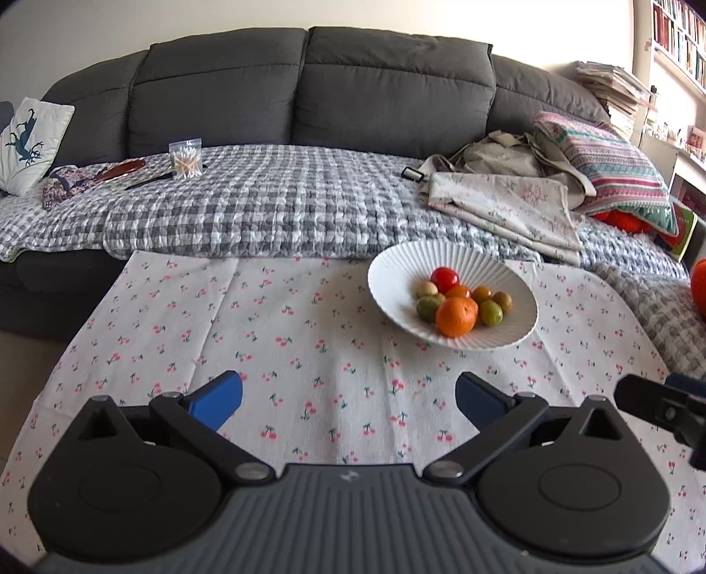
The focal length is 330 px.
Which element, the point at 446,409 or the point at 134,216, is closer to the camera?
the point at 446,409

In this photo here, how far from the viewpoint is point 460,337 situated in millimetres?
341

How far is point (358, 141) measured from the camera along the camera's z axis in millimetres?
862

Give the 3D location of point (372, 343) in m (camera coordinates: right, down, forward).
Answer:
(0.026, 0.050, 0.354)

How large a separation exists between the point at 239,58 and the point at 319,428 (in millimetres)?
1060

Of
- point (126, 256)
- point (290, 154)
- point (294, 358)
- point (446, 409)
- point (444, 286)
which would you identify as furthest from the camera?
point (290, 154)

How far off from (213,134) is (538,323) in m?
0.960

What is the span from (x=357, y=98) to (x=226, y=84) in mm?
408

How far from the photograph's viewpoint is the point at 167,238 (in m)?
0.460

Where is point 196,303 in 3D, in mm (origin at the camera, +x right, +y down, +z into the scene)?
(-195, 9, 392)

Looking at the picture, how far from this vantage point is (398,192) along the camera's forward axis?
0.583 meters

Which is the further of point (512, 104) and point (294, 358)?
point (512, 104)

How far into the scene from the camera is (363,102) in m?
0.826

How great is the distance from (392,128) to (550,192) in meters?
0.472

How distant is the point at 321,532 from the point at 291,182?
58.4cm

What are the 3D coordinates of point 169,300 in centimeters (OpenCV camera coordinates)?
(-23.8, 0.5, 39.3)

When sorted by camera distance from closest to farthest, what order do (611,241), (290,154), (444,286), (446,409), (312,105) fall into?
(446,409) → (444,286) → (611,241) → (290,154) → (312,105)

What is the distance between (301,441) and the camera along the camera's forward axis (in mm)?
261

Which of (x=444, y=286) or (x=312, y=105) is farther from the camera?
(x=312, y=105)

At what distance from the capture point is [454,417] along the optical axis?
11.31 inches

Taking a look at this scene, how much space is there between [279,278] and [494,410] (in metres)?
0.384

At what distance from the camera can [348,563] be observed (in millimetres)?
38

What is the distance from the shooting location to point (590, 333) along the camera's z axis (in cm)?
37.6
